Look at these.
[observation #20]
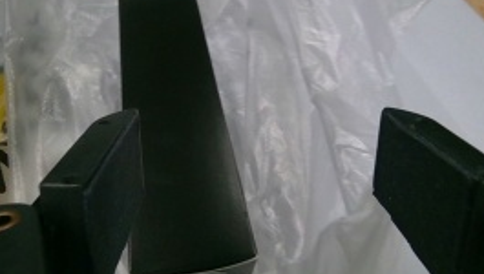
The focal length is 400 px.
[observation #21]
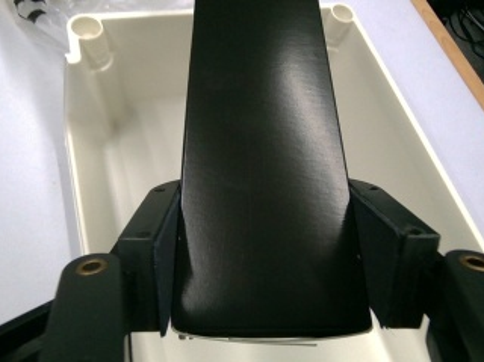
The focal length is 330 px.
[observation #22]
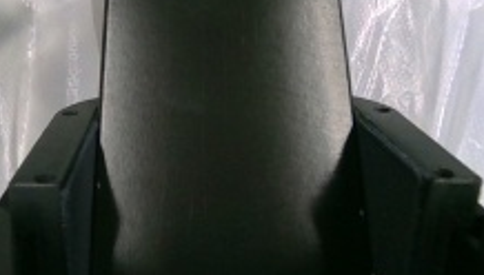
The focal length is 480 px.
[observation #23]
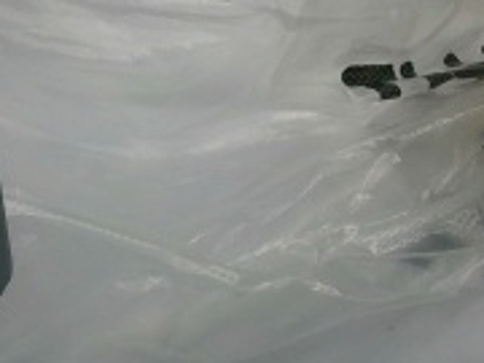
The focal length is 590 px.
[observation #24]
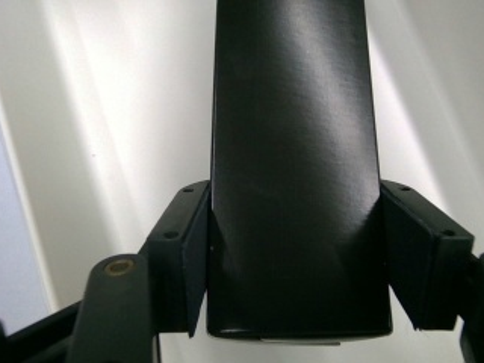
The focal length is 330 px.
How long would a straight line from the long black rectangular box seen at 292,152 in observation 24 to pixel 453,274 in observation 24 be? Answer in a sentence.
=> In the real scene, the long black rectangular box seen at 292,152 in observation 24 and pixel 453,274 in observation 24 are separated by 4.8 centimetres, point to point.
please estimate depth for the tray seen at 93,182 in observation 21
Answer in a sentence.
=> The tray seen at 93,182 in observation 21 appears at a camera distance of 21.9 centimetres.
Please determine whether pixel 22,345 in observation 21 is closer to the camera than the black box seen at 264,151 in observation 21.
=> yes
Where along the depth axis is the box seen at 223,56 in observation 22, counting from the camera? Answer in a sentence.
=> From the lens, the box seen at 223,56 in observation 22 is about 9.3 centimetres away.
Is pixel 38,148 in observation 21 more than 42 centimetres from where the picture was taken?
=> no
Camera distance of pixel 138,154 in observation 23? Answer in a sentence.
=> Measured from the camera, pixel 138,154 in observation 23 is 14.7 centimetres away.
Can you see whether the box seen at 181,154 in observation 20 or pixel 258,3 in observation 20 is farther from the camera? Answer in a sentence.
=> Between the box seen at 181,154 in observation 20 and pixel 258,3 in observation 20, the greater distance from the camera belongs to pixel 258,3 in observation 20.
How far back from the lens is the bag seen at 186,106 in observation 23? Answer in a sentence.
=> The bag seen at 186,106 in observation 23 lies at roughly 13.4 centimetres from the camera.
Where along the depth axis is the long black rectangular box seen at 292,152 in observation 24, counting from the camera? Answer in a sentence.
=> Judging by eye, the long black rectangular box seen at 292,152 in observation 24 is 9.2 centimetres from the camera.
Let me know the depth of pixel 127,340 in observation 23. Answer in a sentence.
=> The image puts pixel 127,340 in observation 23 at a depth of 12.2 centimetres.
